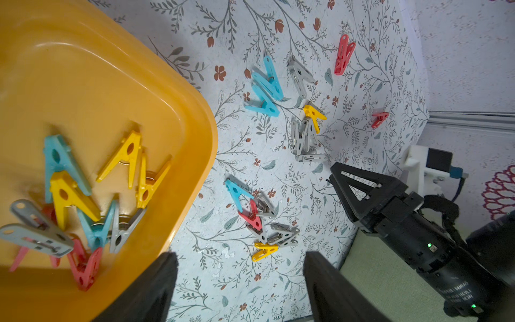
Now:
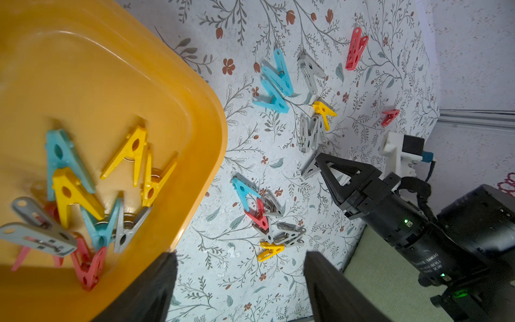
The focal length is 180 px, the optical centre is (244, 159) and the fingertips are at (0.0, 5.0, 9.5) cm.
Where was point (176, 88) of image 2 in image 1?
[169, 95]
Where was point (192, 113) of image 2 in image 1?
[185, 118]
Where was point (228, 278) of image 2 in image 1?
[223, 279]
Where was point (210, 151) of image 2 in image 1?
[202, 155]
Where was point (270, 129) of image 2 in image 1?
[262, 132]
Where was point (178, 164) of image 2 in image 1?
[171, 167]
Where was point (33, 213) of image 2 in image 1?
[31, 215]
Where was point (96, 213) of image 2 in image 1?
[92, 215]
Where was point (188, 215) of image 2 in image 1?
[180, 216]
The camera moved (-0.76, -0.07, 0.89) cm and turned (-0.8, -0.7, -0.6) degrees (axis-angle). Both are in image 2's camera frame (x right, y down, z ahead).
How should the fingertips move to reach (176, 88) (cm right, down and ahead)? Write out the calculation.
In image 1: (169, 95)
Lens distortion: small
With the camera's turn undone = (169, 95) rotated by (0.8, 0.7, 0.6) degrees = (172, 92)
Parallax in x = 172 - 176 = -4 px, too small to triangulate
Estimated depth ~ 17.3 cm
Right of the camera ~ -6.5 cm
Down from the camera ~ -6.4 cm
From the fingertips = (right, down, depth) - fingertips = (-6.5, -6.4, 17.3) - (0.0, 5.0, 9.5) = (-6.5, -11.4, 7.8) cm
Between the fingers? no
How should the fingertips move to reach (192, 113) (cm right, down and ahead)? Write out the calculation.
In image 1: (185, 118)
Lens distortion: small
With the camera's turn undone = (185, 118) rotated by (0.8, 0.7, 0.6) degrees = (188, 115)
Parallax in x = 188 - 192 = -4 px, too small to triangulate
Estimated depth ~ 19.0 cm
Right of the camera ~ -5.5 cm
Down from the camera ~ -4.6 cm
From the fingertips = (right, down, depth) - fingertips = (-5.5, -4.6, 19.0) - (0.0, 5.0, 9.5) = (-5.5, -9.6, 9.5) cm
Between the fingers? no
